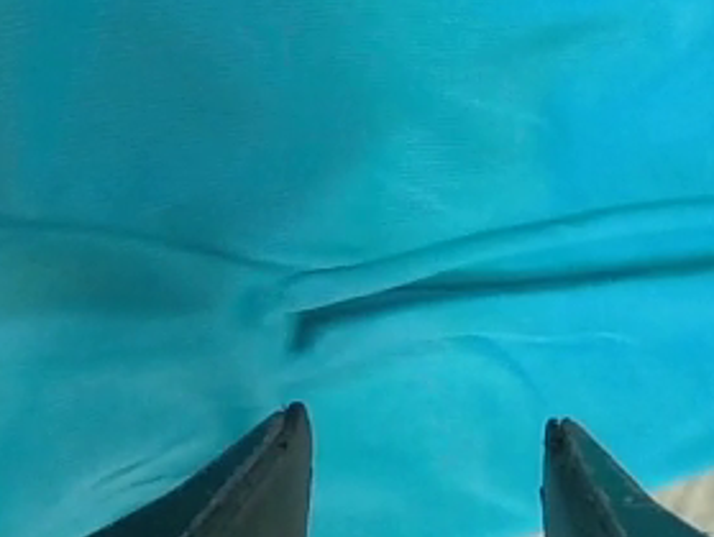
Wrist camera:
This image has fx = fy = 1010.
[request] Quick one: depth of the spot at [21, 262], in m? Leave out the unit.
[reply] 0.188
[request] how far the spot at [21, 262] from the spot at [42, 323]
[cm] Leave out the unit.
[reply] 1.4
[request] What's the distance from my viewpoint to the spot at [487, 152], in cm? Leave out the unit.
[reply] 23.7
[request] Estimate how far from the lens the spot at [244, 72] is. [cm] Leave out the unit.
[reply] 19.5
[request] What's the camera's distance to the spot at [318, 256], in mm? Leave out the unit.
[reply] 223
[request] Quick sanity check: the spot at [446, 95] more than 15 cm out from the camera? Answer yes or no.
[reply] Yes.
